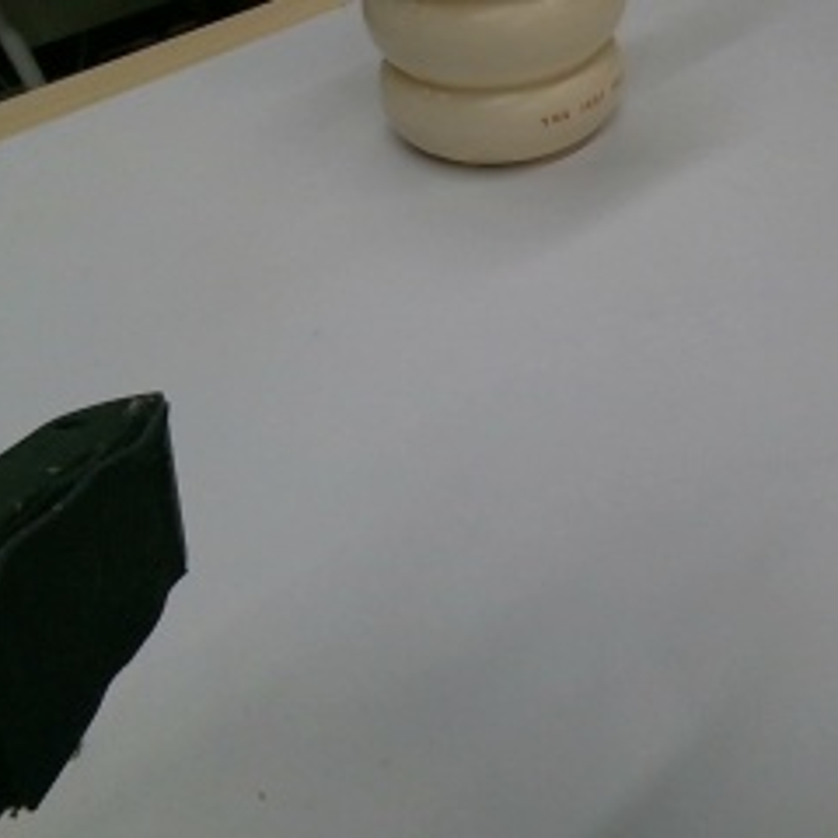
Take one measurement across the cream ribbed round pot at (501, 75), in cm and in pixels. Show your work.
Real size ~ 9.5 cm
Opposite edges: (382, 82), (619, 82)
Apparent size = 619 - 382 = 237 px
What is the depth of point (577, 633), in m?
0.18
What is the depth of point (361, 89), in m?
0.36
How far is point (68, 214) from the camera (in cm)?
31.1
